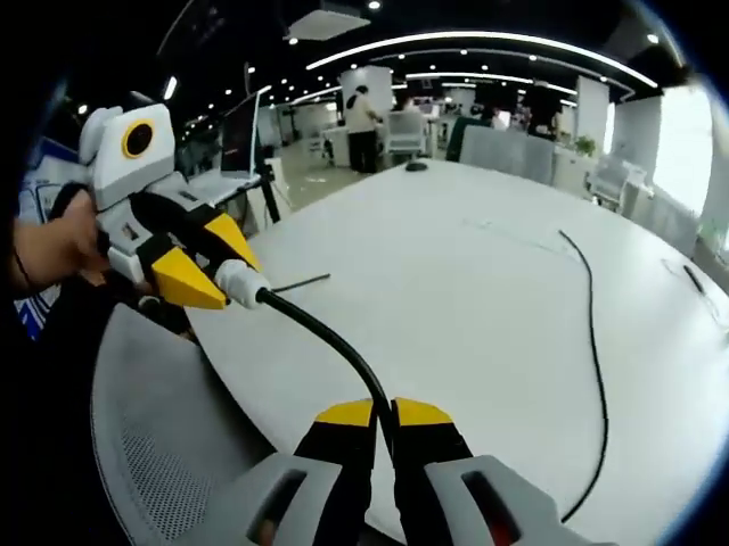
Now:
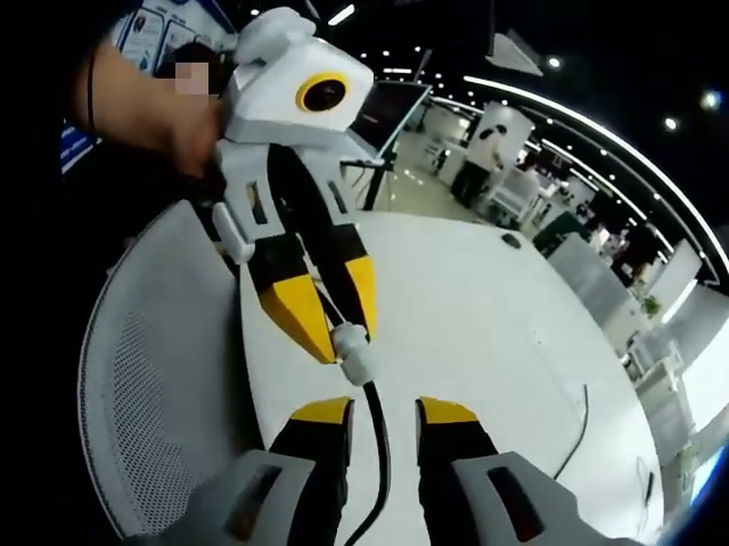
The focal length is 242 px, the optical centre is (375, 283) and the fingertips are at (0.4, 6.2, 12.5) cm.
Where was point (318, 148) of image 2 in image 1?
[162, 178]
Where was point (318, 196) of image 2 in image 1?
[172, 203]
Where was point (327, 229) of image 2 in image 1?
[184, 216]
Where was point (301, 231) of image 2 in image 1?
[169, 230]
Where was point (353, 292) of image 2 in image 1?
[220, 242]
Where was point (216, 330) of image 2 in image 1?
[201, 389]
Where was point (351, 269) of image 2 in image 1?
[211, 227]
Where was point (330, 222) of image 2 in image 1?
[185, 211]
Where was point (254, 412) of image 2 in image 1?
[265, 438]
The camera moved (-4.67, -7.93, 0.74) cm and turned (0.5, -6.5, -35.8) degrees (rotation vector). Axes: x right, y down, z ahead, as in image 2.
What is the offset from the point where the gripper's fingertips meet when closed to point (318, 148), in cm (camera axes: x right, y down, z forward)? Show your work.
Same point in image 1: (162, 178)
Lens distortion: too large to triangulate
Estimated depth ~ 13.3 cm
Right of the camera ~ -3.6 cm
Down from the camera ~ -8.6 cm
From the fingertips = (right, down, depth) - fingertips = (-3.6, -8.6, 13.3) - (0.4, 6.2, 12.5) = (-4.0, -14.8, 0.8) cm
Between the fingers? no
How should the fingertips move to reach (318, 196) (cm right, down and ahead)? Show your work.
Same point in image 1: (172, 203)
Lens distortion: too large to triangulate
Estimated depth ~ 13.2 cm
Right of the camera ~ -3.4 cm
Down from the camera ~ -5.1 cm
From the fingertips = (right, down, depth) - fingertips = (-3.4, -5.1, 13.2) - (0.4, 6.2, 12.5) = (-3.8, -11.3, 0.7) cm
Between the fingers? no
